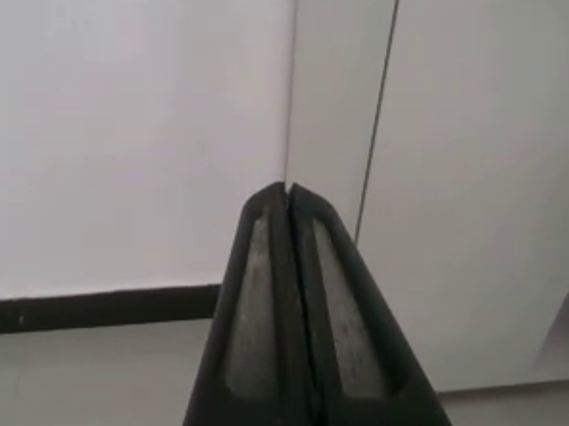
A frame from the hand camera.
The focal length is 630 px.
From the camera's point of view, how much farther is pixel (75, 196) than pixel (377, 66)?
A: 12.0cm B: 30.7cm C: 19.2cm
B: 30.7cm
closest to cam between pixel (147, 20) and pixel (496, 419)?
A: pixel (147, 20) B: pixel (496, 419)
A: pixel (147, 20)
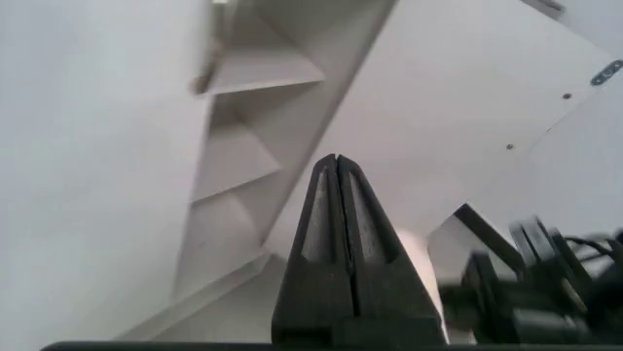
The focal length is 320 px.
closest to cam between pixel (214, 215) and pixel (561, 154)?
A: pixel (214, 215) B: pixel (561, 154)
A: pixel (214, 215)
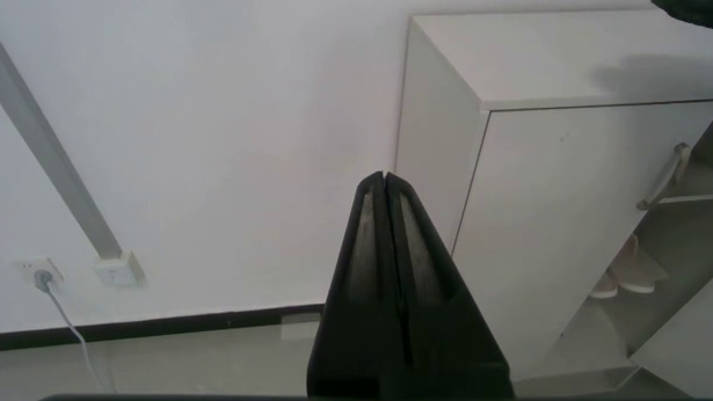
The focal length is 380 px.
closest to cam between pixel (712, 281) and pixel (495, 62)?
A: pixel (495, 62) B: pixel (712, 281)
A: pixel (495, 62)
